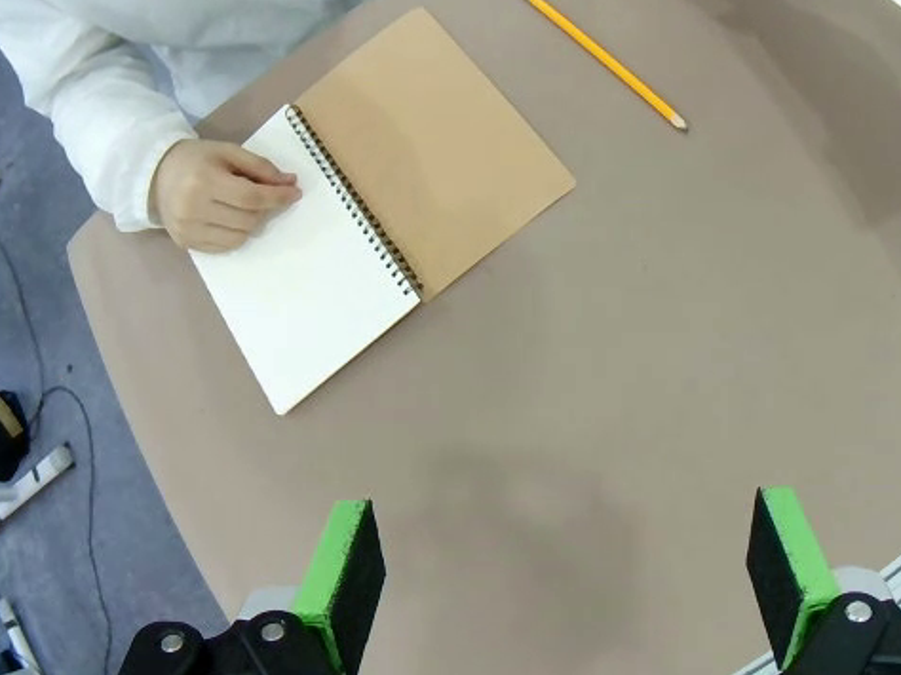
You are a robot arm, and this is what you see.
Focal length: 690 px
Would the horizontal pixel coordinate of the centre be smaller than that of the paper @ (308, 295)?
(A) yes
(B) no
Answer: B
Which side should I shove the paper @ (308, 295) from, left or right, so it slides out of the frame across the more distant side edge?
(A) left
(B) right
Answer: A
